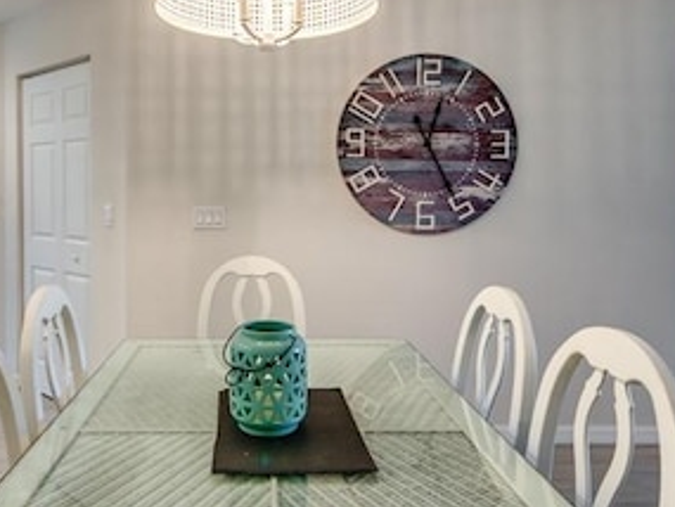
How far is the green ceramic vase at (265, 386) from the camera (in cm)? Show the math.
Edges: (265, 318), (265, 438)
Real span: about 23.9 cm
Span in pixels = 438 - 318 = 120 px
Focal length: about 680 px
Depth = focal length * real span / span in pixels = 680 * 23.9 / 120 = 135.4 cm
